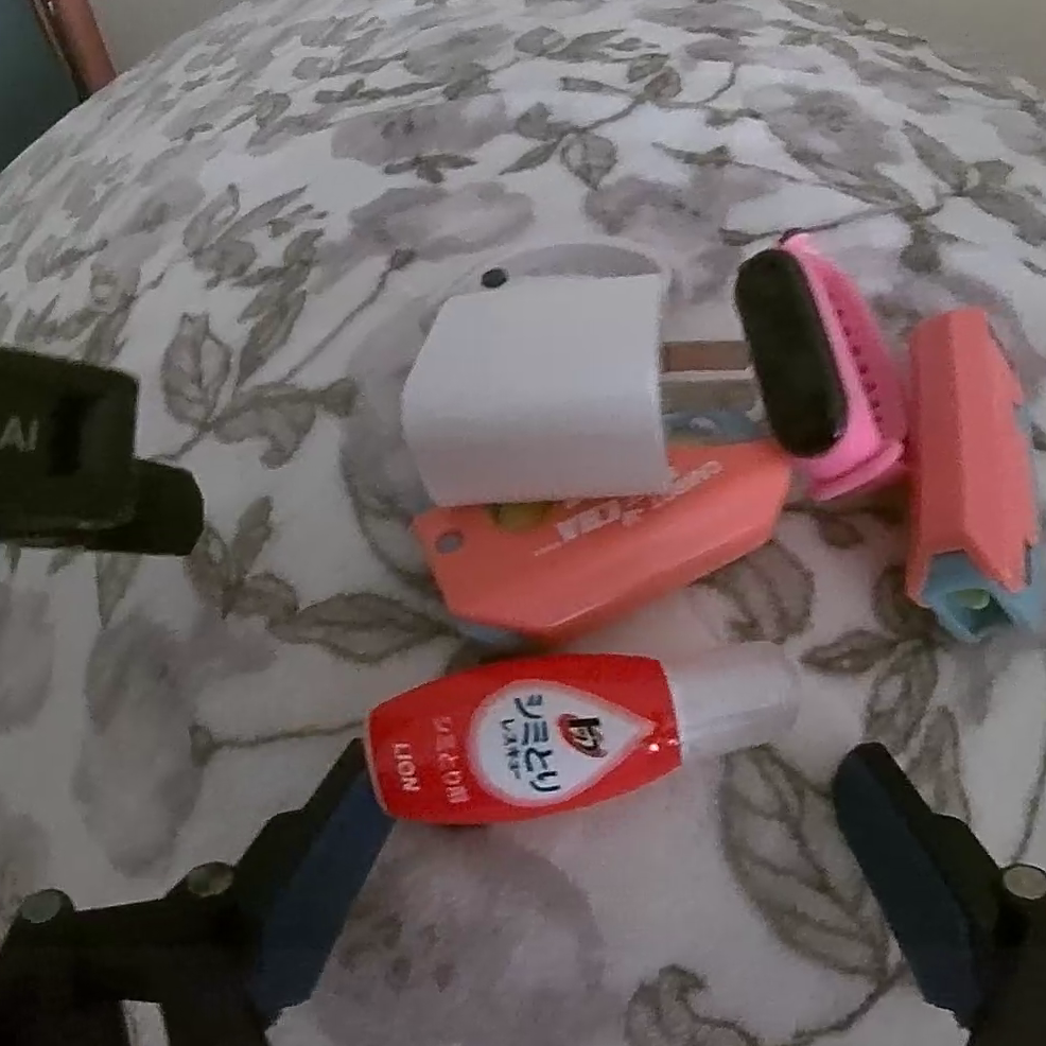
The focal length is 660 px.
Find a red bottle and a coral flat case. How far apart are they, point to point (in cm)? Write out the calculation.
Red bottle: pixel (542, 738), depth ≈ 9.9 cm
Coral flat case: pixel (600, 542), depth ≈ 11.4 cm
Offset in the image plane ≈ 3.2 cm
Depth offset = 11.4 − 9.9 = 1.5 cm
Straight-line distance = √(offset in the image plane² + depth offset²) = √(3.2² + 1.5²) = 3.5 cm
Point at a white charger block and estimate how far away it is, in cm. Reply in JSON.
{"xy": [537, 399], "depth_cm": 9.7}
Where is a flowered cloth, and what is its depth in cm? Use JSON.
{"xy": [494, 935], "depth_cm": 10.6}
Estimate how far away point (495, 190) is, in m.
0.194
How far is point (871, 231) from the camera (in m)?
0.175
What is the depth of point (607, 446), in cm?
10.0
